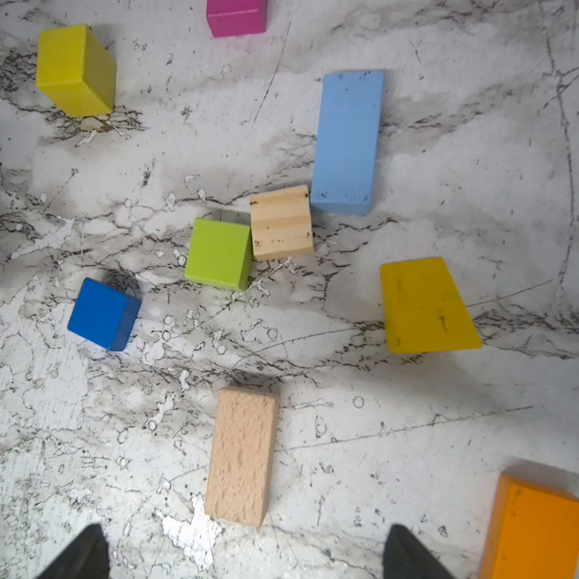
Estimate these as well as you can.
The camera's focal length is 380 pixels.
Prompt: If motion from the yellow wedge's position to the orange brick located at (x=531, y=560)'s position continued one more equal step, would it end up to the right or left of the orange brick located at (x=531, y=560)?
Options: right | left
Response: right

Prompt: From the camera's viewpoint, would 'go left of the tan brick located at (x=242, y=457)' be a good hint for finding the yellow wedge?
Options: no | yes
Response: no

Prompt: If one arm comes in from the left edge of the photo and another from the right, which arm is nearer to the orange brick located at (x=531, y=560), left or right?
Options: right | left
Response: right

Prompt: Relative to the gripper in the camera image, which side does the light blue brick located at (x=346, y=141) occupy, right or left?
Options: left | right
Response: right

